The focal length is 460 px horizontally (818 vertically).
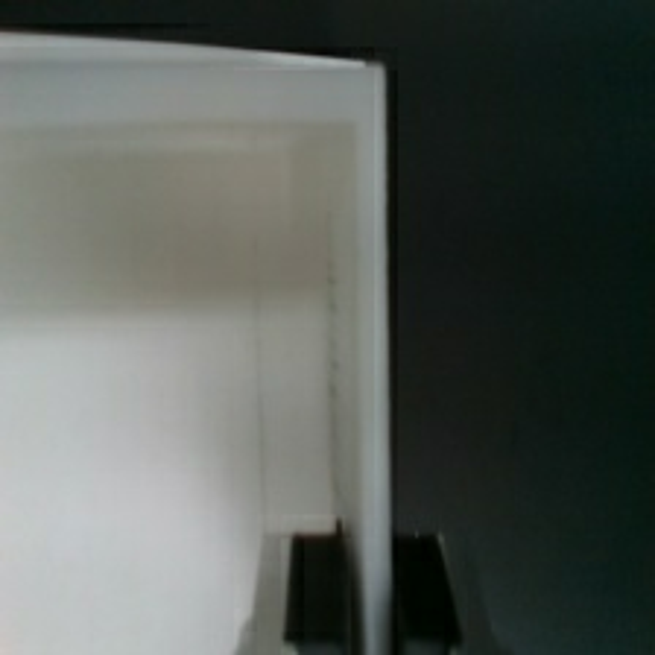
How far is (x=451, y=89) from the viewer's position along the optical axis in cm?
19.4

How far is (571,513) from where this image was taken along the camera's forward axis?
0.717 feet

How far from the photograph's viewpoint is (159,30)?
6.60 inches

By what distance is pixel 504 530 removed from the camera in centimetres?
21.1

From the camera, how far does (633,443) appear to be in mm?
224

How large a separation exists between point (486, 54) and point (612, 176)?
0.232ft

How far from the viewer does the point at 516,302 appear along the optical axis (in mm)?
206

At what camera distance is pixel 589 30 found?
20.7 cm

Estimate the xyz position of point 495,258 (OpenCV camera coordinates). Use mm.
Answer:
(72, -16, 203)

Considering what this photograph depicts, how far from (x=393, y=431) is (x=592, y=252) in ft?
0.343

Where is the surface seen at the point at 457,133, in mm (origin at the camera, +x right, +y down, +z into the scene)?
(53, -45, 196)

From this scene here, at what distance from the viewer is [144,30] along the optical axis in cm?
16.7

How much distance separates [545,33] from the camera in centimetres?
20.2

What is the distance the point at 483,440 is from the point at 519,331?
0.031m

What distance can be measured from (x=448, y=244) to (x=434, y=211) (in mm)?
10

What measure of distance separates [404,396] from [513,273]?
0.058 metres

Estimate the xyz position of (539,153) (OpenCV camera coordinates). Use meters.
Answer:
(0.091, -0.042, 0.204)

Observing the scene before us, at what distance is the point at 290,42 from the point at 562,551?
178 mm
